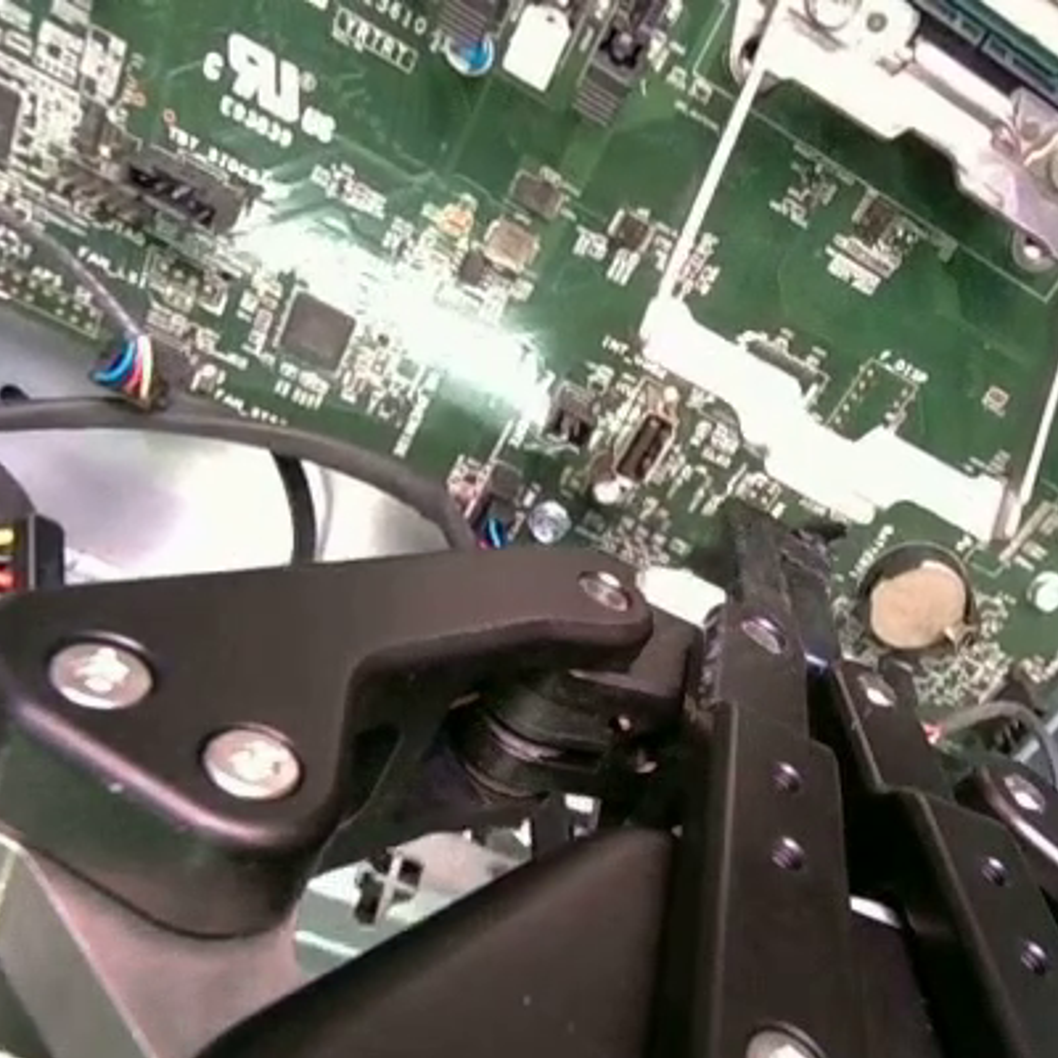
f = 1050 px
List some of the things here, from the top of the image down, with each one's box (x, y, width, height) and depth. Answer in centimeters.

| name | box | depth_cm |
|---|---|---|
| black square chip | [278, 291, 79, 79] | 18.2 |
| black cable | [272, 455, 48, 111] | 20.1 |

